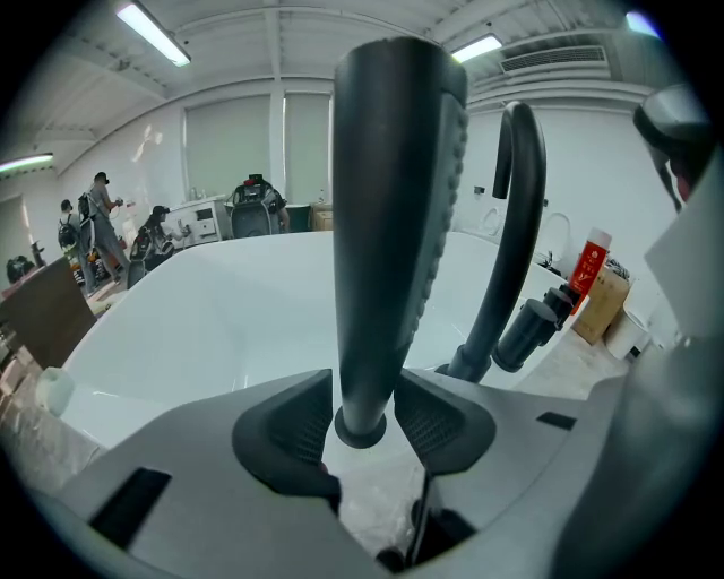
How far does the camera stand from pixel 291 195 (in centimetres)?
329.7

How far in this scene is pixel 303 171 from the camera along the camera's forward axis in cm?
315.7

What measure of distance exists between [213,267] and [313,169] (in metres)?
3.633

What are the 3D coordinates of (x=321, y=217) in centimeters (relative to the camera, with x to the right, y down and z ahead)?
(-58.5, -86.3, 206.4)

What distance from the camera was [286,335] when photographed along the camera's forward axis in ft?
2.552

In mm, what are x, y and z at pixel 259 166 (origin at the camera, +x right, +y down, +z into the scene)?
(-2191, -2406, 2723)

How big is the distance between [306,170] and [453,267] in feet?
12.207

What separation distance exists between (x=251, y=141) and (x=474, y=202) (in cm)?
493.1

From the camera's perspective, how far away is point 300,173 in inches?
124.27

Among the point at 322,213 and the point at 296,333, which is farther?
the point at 322,213

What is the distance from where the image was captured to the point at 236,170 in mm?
2558

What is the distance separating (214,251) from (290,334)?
0.519m

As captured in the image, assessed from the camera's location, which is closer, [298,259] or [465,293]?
[298,259]

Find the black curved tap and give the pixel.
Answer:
[513, 226]

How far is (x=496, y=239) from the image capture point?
2.664 metres

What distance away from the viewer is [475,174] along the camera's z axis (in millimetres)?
3101

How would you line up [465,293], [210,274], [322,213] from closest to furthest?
[210,274], [465,293], [322,213]

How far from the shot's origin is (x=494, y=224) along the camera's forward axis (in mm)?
2586
